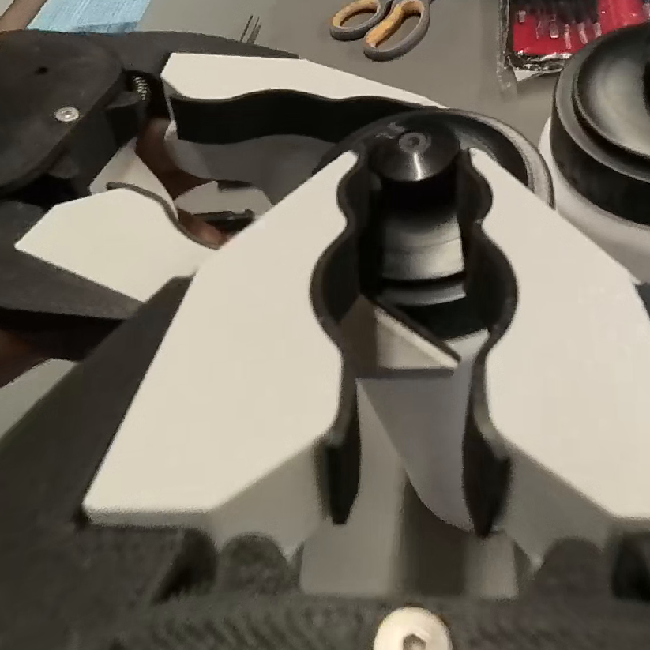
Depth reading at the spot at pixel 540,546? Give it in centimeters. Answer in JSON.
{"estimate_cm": 7.6}
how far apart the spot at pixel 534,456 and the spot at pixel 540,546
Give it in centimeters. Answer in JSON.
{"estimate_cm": 1.3}
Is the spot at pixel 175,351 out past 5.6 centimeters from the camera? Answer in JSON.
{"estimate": true}
